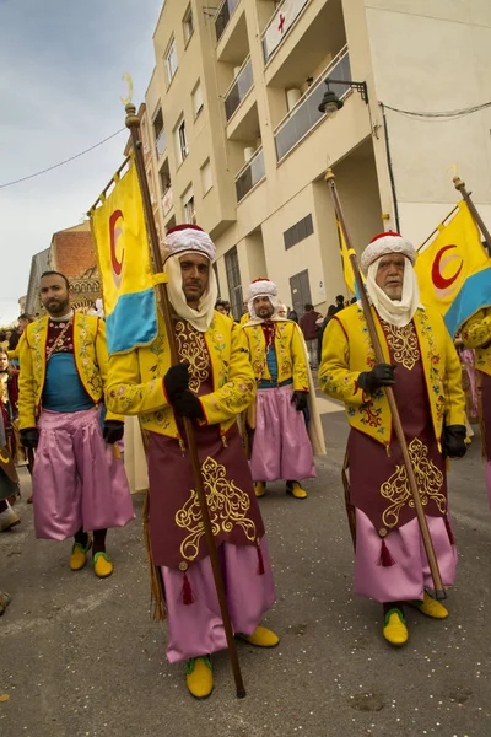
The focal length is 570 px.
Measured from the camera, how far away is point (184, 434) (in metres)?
2.61

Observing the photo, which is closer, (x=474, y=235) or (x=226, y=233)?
(x=474, y=235)

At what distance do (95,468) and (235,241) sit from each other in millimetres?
16010

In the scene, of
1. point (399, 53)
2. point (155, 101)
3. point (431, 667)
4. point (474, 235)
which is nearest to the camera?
point (431, 667)

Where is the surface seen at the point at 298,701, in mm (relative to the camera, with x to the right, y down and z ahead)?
(220, 1375, 2340)

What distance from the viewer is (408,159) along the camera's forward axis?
451 inches

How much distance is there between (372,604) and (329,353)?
4.65 feet

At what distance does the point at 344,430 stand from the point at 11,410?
4.71m

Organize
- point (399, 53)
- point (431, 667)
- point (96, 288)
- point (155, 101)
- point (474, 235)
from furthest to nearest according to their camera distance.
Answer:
point (155, 101)
point (96, 288)
point (399, 53)
point (474, 235)
point (431, 667)

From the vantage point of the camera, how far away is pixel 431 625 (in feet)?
9.32

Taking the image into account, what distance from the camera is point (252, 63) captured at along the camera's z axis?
629 inches

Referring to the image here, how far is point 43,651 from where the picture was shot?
3.02 m

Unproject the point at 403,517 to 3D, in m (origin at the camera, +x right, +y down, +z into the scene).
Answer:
(0.78, 0.74, 2.81)

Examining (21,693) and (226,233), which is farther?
(226,233)

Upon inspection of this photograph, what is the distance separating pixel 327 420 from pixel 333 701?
277 inches

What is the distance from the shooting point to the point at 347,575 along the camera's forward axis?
3551mm

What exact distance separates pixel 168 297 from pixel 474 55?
12.9m

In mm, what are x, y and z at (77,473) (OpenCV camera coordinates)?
(-1231, 771, 4168)

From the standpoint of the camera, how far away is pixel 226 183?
739 inches

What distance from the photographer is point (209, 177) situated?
65.2ft

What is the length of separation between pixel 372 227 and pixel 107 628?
12.4m

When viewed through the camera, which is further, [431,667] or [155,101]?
[155,101]

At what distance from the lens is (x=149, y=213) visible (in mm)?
2412
